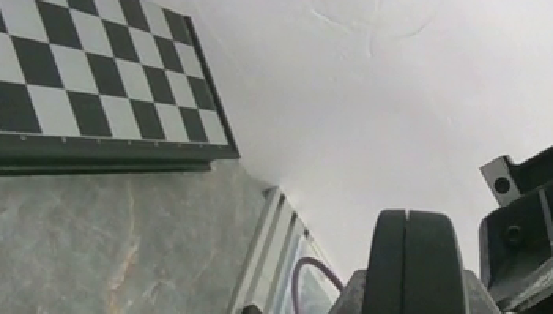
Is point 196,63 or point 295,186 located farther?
point 295,186

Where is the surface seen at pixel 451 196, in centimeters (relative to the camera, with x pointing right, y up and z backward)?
(21.8, -4.9, -82.8)

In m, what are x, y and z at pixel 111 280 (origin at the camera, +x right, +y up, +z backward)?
(-0.121, -0.094, -0.547)

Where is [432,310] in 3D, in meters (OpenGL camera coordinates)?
(0.019, -0.019, -0.080)

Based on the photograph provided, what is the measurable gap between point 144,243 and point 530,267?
433mm

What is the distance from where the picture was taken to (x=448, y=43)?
73.6 cm

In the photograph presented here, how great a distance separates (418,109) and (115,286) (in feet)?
1.30

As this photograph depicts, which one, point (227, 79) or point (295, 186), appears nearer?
point (227, 79)

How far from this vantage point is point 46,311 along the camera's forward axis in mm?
482

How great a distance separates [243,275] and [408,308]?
0.65 metres

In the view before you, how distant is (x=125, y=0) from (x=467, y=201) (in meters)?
0.45

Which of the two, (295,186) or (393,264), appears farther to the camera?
(295,186)

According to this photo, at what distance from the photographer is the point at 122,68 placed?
604 millimetres

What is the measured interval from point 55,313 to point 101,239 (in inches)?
3.20

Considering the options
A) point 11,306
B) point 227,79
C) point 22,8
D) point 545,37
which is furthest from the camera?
point 227,79

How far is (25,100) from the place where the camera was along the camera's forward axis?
1.608ft

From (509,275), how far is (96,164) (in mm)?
411

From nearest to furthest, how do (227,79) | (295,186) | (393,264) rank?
(393,264)
(227,79)
(295,186)

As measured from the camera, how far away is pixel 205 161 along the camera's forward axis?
0.69m

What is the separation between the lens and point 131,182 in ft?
2.03

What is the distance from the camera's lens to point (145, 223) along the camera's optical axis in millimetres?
611

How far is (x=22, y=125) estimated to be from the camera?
476mm

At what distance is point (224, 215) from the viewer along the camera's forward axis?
0.73 meters
